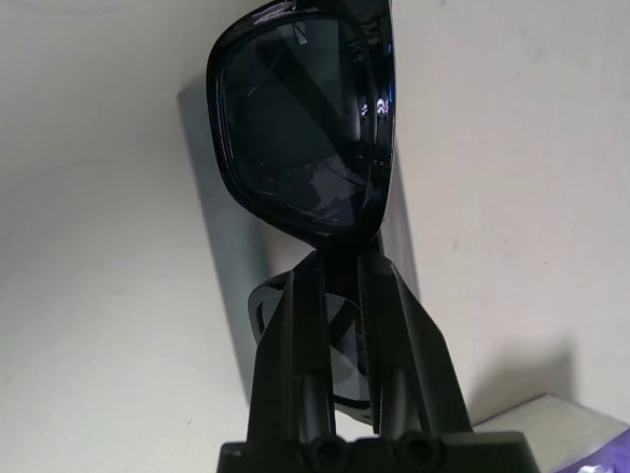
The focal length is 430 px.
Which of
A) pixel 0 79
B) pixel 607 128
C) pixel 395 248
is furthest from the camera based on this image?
pixel 607 128

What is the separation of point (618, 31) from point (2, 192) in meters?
0.386

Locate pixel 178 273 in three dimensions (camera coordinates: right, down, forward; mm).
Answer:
(-67, 18, 206)

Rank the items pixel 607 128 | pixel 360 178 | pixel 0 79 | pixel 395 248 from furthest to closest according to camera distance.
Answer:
pixel 607 128, pixel 395 248, pixel 0 79, pixel 360 178

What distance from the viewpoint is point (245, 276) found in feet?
0.715

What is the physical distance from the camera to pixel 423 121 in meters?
0.246

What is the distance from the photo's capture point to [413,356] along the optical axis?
0.086 meters

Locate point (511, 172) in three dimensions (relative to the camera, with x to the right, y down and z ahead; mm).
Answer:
(129, -42, 280)

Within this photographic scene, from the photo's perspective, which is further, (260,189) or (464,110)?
(464,110)

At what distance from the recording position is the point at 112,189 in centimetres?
19.1

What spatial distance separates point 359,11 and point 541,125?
22.2 centimetres

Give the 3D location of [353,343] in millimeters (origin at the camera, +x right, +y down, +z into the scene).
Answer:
(12, 33, 132)

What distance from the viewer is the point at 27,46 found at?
174 mm

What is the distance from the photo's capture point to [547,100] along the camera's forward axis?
285mm

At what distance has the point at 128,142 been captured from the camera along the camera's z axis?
192mm

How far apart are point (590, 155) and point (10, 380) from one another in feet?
1.232

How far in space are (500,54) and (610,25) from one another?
0.318 feet

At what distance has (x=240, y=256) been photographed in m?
0.216

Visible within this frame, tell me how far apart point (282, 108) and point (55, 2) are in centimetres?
12.8

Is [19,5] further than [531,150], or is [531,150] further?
[531,150]

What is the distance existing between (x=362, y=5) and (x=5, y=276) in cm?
17.8

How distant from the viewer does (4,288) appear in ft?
0.587

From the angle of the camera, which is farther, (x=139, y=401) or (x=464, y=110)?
(x=464, y=110)
